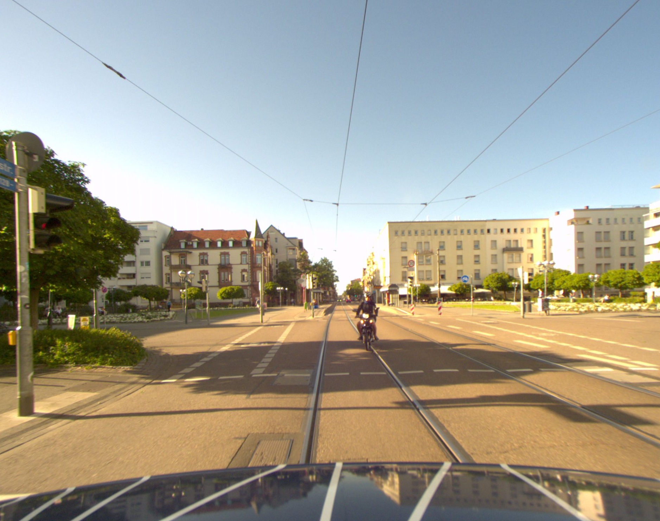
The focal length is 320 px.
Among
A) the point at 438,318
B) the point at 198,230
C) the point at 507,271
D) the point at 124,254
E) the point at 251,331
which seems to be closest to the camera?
the point at 124,254

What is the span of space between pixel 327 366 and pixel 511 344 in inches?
252

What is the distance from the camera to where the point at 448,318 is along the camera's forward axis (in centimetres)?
2179

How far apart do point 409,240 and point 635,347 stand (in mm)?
64830

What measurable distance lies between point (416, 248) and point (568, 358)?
2627 inches

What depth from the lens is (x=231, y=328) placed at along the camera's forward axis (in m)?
19.1

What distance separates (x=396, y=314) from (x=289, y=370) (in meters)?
22.0

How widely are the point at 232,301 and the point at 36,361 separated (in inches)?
2669

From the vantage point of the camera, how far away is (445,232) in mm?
72861

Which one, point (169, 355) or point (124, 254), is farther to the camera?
point (124, 254)

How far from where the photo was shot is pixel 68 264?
8909 mm

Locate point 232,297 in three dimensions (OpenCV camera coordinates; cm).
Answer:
(-2008, 784, 6618)

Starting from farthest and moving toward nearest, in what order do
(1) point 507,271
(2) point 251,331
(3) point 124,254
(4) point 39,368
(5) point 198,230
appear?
1. (5) point 198,230
2. (1) point 507,271
3. (2) point 251,331
4. (3) point 124,254
5. (4) point 39,368

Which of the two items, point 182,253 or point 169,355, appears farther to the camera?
point 182,253

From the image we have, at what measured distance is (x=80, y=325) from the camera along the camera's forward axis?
38.7 ft

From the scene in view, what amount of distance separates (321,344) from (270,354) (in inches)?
83.3

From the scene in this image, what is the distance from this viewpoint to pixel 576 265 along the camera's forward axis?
63.6 metres

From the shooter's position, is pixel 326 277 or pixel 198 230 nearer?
pixel 326 277

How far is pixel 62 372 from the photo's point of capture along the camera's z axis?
7.39 meters

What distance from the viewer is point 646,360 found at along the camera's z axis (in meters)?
7.23

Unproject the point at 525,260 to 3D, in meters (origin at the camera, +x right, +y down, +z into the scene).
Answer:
(43.96, 0.16, 71.43)

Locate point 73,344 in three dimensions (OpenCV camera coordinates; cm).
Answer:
(-675, 225, 843)

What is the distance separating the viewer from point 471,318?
21.4m
